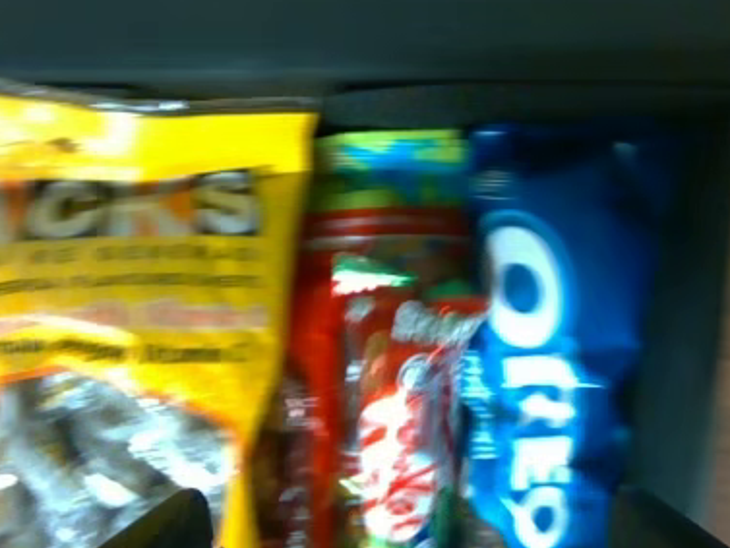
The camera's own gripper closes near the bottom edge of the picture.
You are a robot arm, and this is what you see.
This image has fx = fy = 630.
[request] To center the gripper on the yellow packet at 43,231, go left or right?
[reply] Easy: left.
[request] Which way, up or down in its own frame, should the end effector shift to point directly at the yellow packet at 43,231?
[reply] The gripper should go up.
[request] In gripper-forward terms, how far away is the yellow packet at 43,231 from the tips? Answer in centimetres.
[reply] 5.8 cm or so.
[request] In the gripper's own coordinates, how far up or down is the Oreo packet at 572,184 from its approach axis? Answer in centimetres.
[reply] Shift 3.7 cm up.
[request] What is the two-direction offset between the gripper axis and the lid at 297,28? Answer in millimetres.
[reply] Move 21 mm to the left and 70 mm up.
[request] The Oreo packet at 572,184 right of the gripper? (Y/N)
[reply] Y.
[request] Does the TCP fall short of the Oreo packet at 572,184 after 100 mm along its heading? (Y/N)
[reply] N.
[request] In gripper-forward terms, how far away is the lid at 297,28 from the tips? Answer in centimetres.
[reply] Around 6.2 cm forward.
